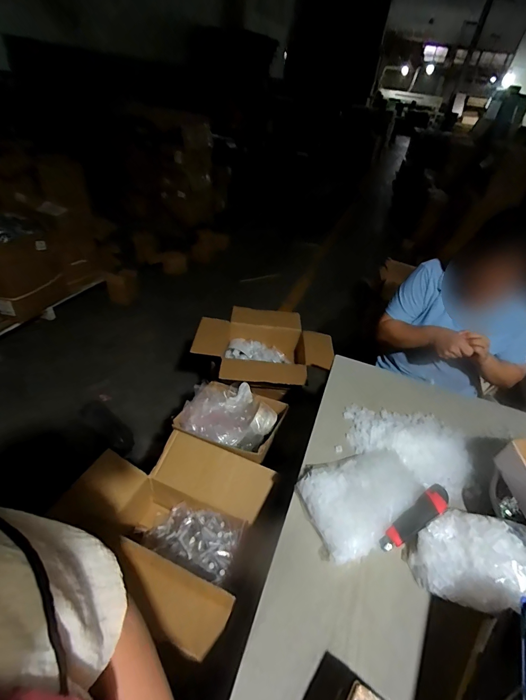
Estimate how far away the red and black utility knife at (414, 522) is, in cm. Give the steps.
Opposite edges: (384, 550), (445, 489)
Actual span parallel to the image plane ≈ 14.8 cm
Span in pixels = √((445 - 384)² + (550 - 489)²) = 86 px
Focal length ≈ 330 px
Depth = focal length × actual span / span in pixels = 330 × 14.8 / 86 = 56.8 cm
